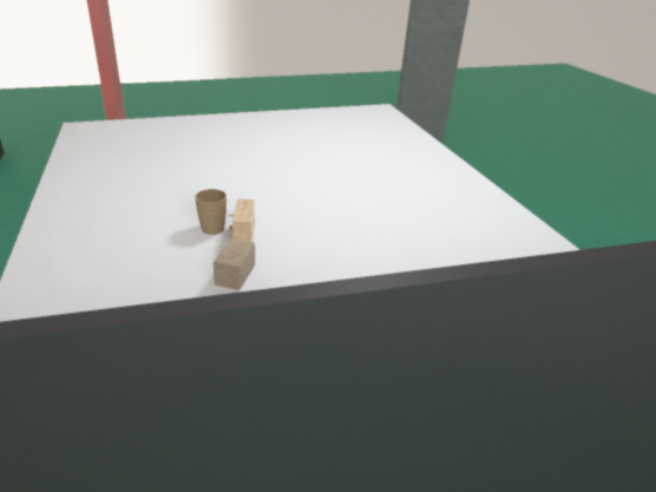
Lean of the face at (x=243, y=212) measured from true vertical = 90°
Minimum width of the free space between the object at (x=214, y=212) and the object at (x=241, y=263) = 9 centimetres
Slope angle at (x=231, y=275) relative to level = 90°
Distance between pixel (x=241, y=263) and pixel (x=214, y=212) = 17 centimetres
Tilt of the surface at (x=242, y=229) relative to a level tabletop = 90°
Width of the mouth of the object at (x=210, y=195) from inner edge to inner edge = 5 centimetres
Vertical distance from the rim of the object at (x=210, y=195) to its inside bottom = 7 centimetres
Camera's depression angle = 32°
